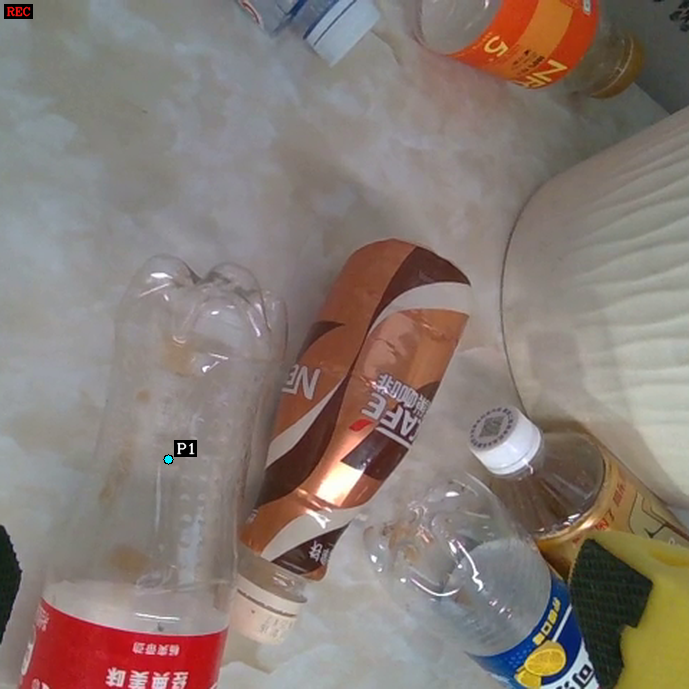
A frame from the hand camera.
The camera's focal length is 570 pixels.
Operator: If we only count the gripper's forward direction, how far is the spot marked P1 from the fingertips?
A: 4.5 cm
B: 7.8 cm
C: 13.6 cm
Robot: B: 7.8 cm
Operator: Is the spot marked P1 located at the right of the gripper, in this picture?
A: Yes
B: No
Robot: B: No
